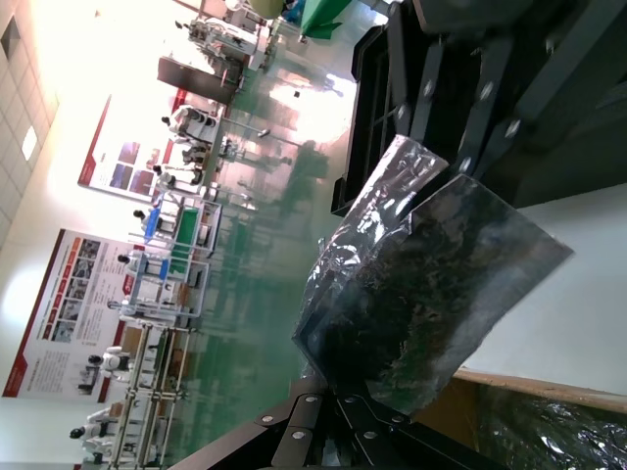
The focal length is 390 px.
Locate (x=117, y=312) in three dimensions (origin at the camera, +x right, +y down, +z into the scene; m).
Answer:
(-3.199, 1.313, 6.303)

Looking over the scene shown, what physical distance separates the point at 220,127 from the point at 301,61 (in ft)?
4.01

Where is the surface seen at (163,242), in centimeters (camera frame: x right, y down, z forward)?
(-235.2, 14.4, 610.7)

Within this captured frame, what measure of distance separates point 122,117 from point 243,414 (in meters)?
5.59

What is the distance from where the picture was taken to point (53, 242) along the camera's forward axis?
242.51 inches

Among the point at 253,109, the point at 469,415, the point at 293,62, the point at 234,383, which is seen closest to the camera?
the point at 469,415

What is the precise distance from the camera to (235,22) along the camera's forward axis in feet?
18.54

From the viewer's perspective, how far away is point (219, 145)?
4.64 m

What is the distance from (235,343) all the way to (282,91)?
10.228ft

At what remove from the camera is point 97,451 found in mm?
5573

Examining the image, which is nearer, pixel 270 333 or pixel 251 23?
pixel 270 333

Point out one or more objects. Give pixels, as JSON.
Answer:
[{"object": "bag", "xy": [421, 293]}]

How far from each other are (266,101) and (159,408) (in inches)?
188.41

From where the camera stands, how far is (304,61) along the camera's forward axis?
4.35m

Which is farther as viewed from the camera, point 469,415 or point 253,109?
point 253,109

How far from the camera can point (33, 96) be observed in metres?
5.64

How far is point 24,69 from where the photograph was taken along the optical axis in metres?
5.25

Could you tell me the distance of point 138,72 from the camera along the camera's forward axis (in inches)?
271.02
